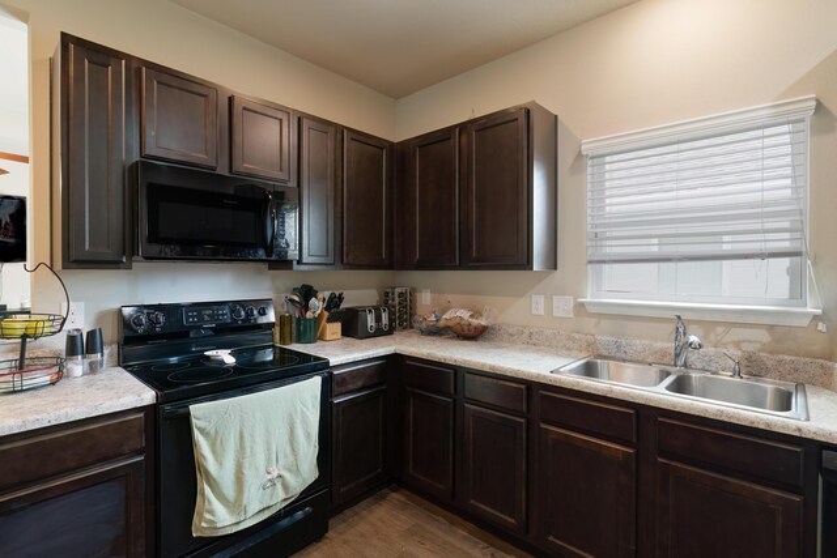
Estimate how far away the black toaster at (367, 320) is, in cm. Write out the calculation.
Edges: (341, 324), (393, 320)
Real size ≈ 35.8 cm
Apparent size = √((393 - 341)² + (324 - 320)²) = 52 px
Focal length ≈ 420 px
Distance = focal length × real size / apparent size = 420 × 35.8 / 52 = 289.2 cm
